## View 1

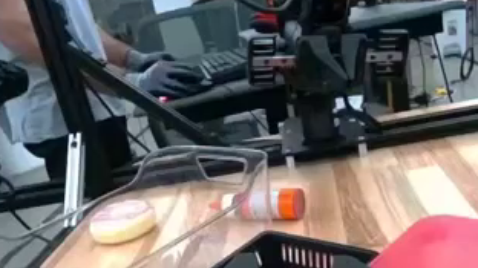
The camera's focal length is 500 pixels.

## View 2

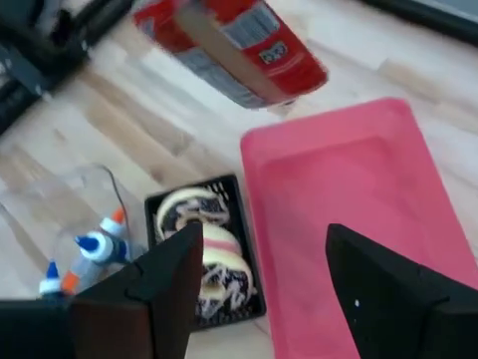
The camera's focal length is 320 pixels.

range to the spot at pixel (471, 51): 424 mm
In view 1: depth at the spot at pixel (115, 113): 858 mm
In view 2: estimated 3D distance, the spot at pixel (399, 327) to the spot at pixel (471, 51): 491 mm
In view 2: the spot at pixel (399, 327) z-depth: 67 mm
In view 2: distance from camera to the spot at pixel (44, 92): 540 mm
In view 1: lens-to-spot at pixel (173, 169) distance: 802 mm
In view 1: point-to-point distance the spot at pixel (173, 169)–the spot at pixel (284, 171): 184 mm
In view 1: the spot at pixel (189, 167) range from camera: 791 mm
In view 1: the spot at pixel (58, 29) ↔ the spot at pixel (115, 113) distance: 171 mm
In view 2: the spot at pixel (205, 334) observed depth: 361 mm
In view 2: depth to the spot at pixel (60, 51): 535 mm
